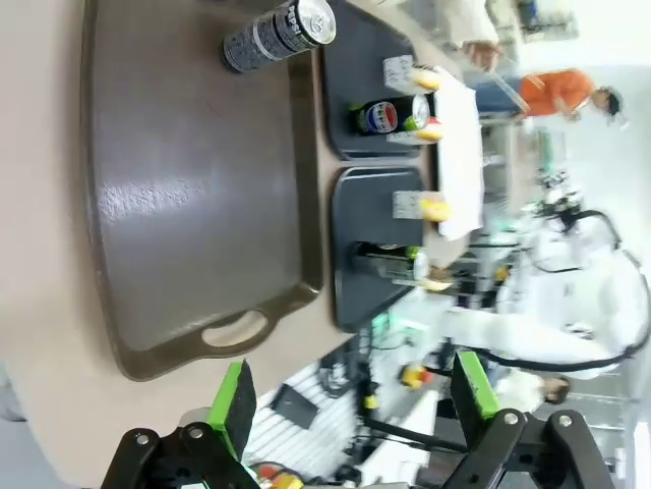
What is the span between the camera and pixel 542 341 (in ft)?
2.899

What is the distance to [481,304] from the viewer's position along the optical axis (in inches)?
103.64

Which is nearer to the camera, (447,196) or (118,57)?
(118,57)

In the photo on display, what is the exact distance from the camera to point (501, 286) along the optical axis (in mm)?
2597

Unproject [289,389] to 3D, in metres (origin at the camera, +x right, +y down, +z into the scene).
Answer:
(-0.072, 0.283, 0.706)

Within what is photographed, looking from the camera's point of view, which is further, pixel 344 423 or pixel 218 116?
pixel 344 423

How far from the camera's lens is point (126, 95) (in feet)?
0.882

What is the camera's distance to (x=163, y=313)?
32.0cm

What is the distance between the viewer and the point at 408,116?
1.529 feet

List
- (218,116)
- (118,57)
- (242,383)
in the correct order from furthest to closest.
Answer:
1. (218,116)
2. (118,57)
3. (242,383)

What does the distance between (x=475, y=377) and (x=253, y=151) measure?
1.130 feet

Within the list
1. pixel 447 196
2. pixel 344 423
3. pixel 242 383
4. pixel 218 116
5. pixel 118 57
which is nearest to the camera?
pixel 242 383

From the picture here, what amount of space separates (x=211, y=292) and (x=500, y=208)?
8.206ft

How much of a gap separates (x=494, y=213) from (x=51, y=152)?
2658 millimetres

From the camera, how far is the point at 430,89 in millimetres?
647

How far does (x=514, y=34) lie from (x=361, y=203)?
154.48 inches

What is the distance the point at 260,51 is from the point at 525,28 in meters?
4.632

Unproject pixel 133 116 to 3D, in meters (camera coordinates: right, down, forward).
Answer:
(-0.167, -0.115, 0.278)

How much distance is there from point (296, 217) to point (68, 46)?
0.326 meters

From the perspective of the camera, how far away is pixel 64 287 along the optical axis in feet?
0.800

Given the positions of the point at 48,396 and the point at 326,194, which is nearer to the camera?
the point at 48,396

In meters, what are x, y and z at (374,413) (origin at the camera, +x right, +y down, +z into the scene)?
(0.140, 0.462, 0.968)

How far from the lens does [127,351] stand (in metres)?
0.289
